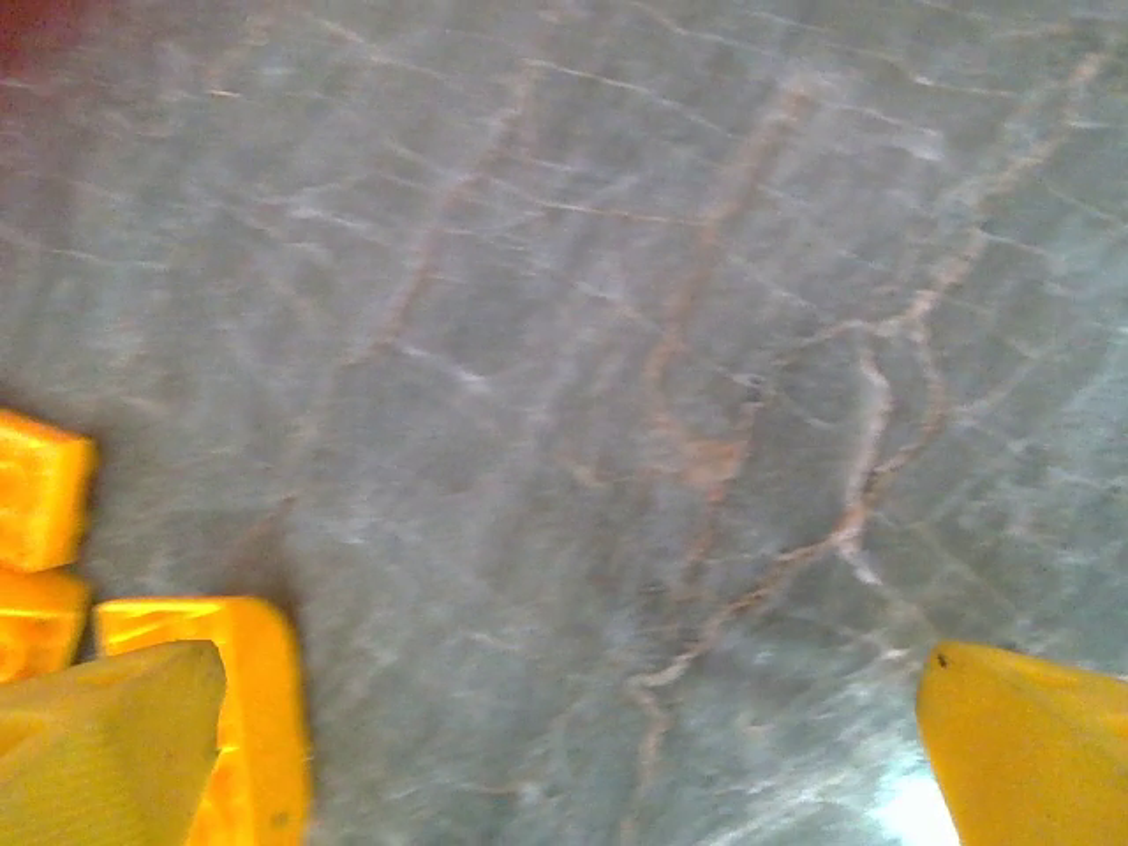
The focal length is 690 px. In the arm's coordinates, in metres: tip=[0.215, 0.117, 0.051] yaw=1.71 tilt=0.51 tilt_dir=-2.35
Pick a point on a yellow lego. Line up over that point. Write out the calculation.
Yellow lego: pixel (44, 459)
Going straight down, the gripper lands at: (642, 588)
Offset right in the image ≈ -0.138 m
Offset up in the image ≈ 0.022 m
Image right, in the arm's axes = (cos(yaw), sin(yaw)) = (cos(1.71), sin(1.71)) = (-0.139, 0.990)
Image up, in the arm's axes = (-sin(yaw), cos(yaw)) = (-0.990, -0.139)
Move = offset right × image right + offset up × image up = -0.138 × (-0.139, 0.990) + 0.022 × (-0.990, -0.139) = (-0.003, -0.140) m
Target = tip + move = (0.215, 0.117) + (-0.003, -0.140) = (0.212, -0.023) m
Distance to move = √((-0.003)² + (-0.140)²) = 0.140 m
Lined up before moving (within 0.02 m)? 0.140 ≥ 0.02, so no
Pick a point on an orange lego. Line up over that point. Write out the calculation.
Orange lego: pixel (41, 603)
Going straight down, the gripper lands at: (642, 588)
Offset right in the image ≈ -0.140 m
Offset up in the image ≈ -0.012 m
Image right, in the arm's axes = (cos(yaw), sin(yaw)) = (cos(1.71), sin(1.71)) = (-0.139, 0.990)
Image up, in the arm's axes = (-sin(yaw), cos(yaw)) = (-0.990, -0.139)
Move = offset right × image right + offset up × image up = -0.140 × (-0.139, 0.990) + (-0.012) × (-0.990, -0.139) = (0.031, -0.137) m
Target = tip + move = (0.215, 0.117) + (0.031, -0.137) = (0.246, -0.020) m
Distance to move = √(0.031² + (-0.137)²) = 0.140 m
Lined up before moving (within 0.02 m)? 0.140 ≥ 0.02, so no
